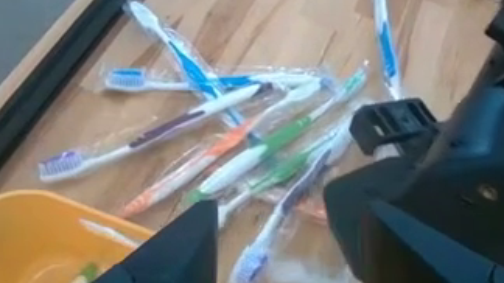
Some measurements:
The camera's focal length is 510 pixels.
Say how far the tool tip is from the yellow bin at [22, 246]. Give it in mm. Tell me briefly.
252 mm away.
